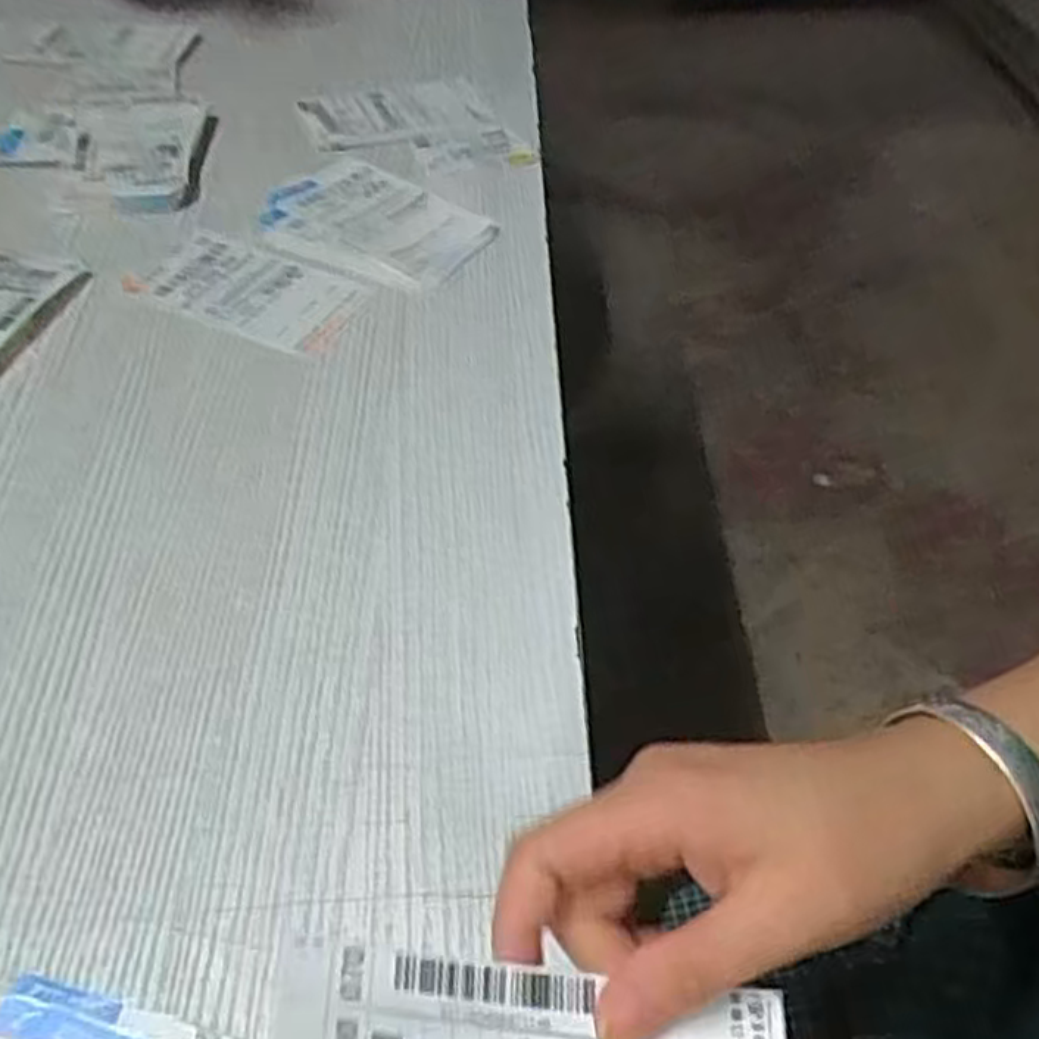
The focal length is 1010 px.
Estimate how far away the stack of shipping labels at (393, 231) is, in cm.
63.6
